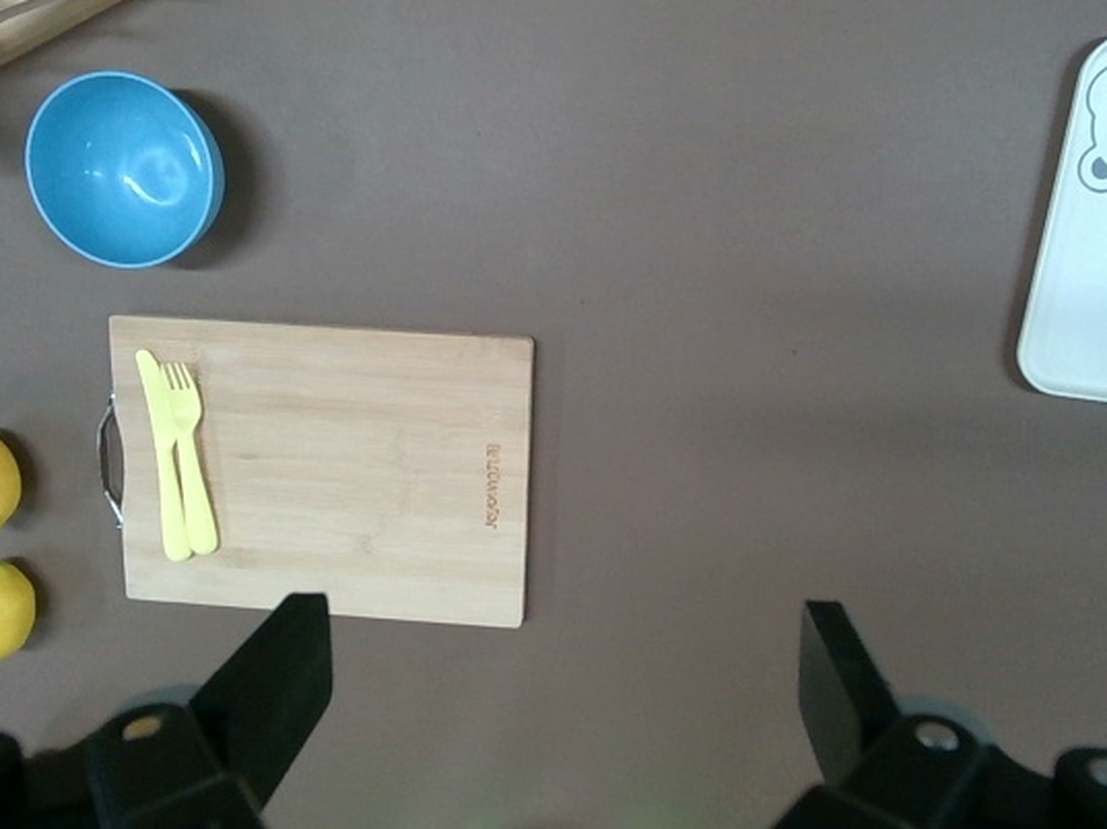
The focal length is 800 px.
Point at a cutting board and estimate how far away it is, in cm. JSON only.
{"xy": [365, 452], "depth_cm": 63.0}
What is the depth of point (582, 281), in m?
0.613
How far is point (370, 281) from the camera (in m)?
0.617
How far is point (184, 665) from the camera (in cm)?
67.8
